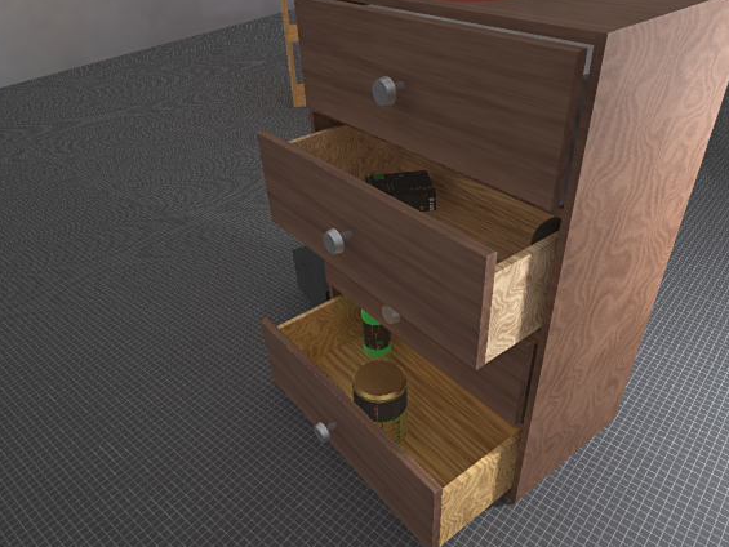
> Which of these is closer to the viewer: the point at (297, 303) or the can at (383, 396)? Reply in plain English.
Comparing the point at (297, 303) with the can at (383, 396), the nearer to the camera is the can at (383, 396).
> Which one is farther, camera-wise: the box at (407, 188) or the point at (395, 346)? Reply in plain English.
Of the two, the box at (407, 188) and the point at (395, 346), the farther is the point at (395, 346).
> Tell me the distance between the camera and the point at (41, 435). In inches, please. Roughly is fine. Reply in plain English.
The point at (41, 435) is at a depth of 33 in.
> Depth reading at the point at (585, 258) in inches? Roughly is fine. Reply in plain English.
The point at (585, 258) sits 20 in from the camera.
